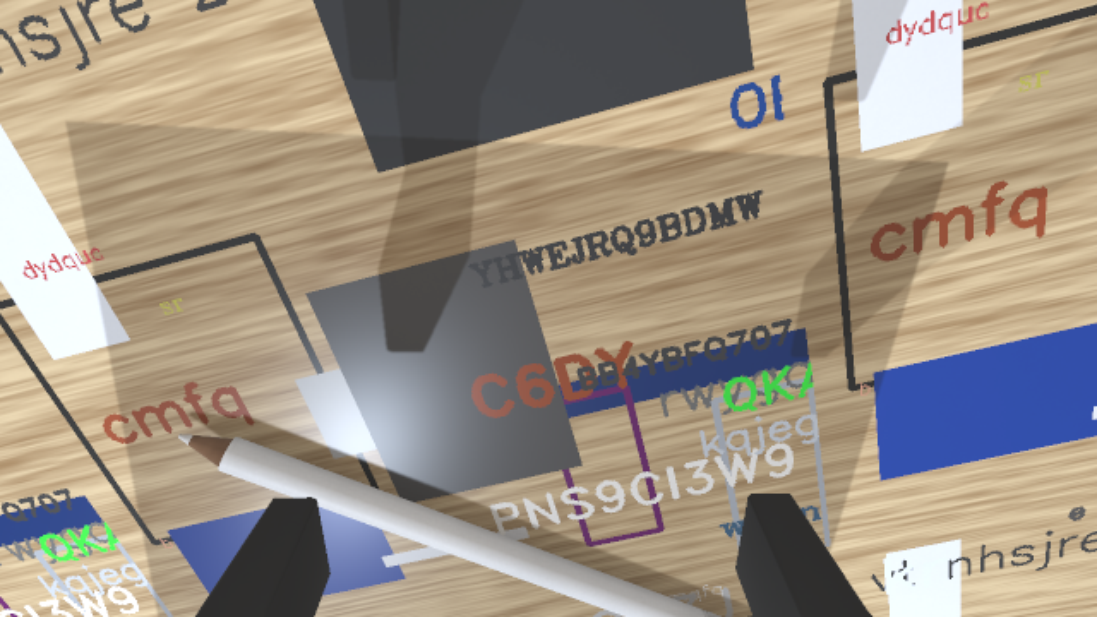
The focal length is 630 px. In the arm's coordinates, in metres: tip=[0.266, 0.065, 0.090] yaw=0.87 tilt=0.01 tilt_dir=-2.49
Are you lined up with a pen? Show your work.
Pen: pixel (434, 528)
Going straight down, the gripper lands at: (536, 423)
Error right in the image ≈ -0.024 m
Error up in the image ≈ -0.024 m
Image right, in the arm's axes = (cos(yaw), sin(yaw)) = (cos(0.87), sin(0.87)) = (0.645, 0.764)
Image up, in the arm's axes = (-sin(yaw), cos(yaw)) = (-0.764, 0.645)
Move = error right × image right + error up × image up = -0.024 × (0.645, 0.764) + (-0.024) × (-0.764, 0.645) = (0.003, -0.034) m
Goal = tip + move = (0.266, 0.065) + (0.003, -0.034) = (0.269, 0.031) m
Length of the move = √(0.003² + (-0.034)²) = 0.034 m
Lined up (within 0.02 m)? 0.034 ≥ 0.02, so no
